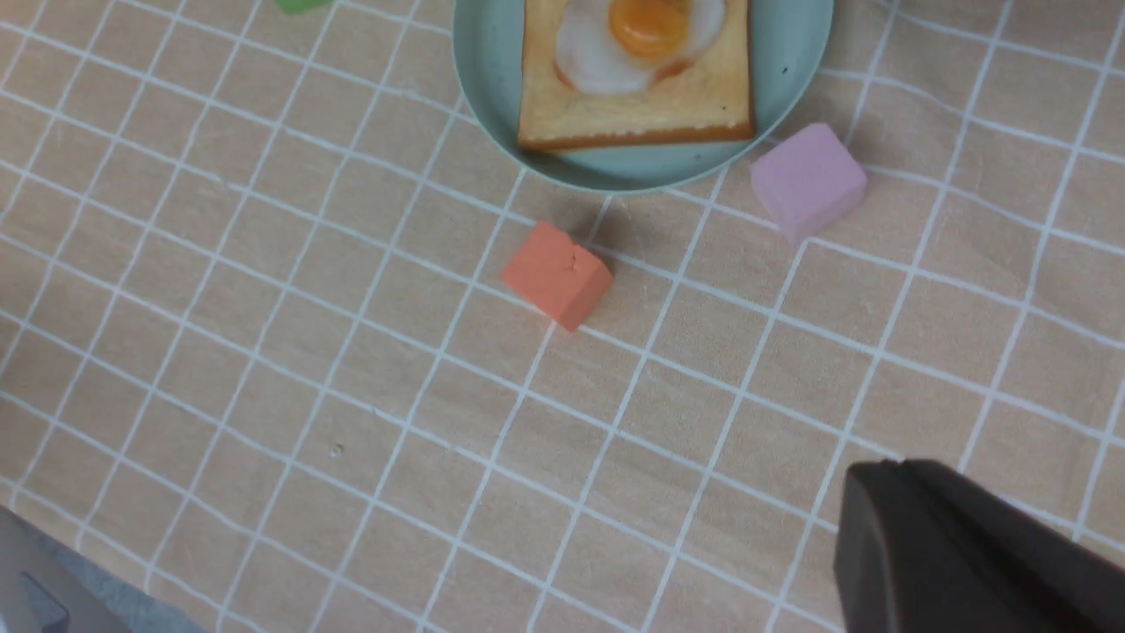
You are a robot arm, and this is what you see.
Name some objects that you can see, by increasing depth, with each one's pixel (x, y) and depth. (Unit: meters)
1. purple block: [809, 181], 0.345 m
2. orange block: [565, 280], 0.360 m
3. toast slice: [711, 99], 0.375 m
4. light blue plate: [790, 37], 0.388 m
5. fried egg: [604, 47], 0.391 m

